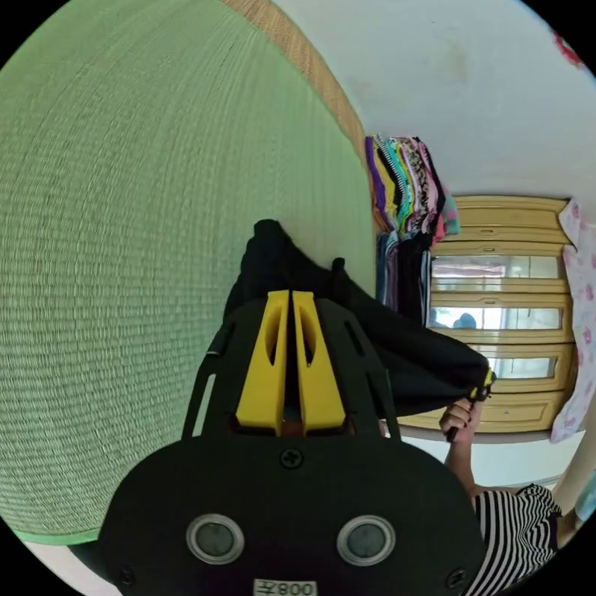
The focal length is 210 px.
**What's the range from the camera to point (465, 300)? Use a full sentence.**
The camera is separated from point (465, 300) by 162.2 cm.

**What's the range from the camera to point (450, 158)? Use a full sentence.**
The camera is separated from point (450, 158) by 108.7 cm.

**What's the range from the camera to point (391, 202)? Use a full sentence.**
The camera is separated from point (391, 202) by 96.1 cm.

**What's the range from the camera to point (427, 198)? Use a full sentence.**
The camera is separated from point (427, 198) by 90.6 cm.

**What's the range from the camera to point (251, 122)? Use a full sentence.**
The camera is separated from point (251, 122) by 29.6 cm.

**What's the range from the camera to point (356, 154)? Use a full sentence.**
The camera is separated from point (356, 154) by 81.2 cm.

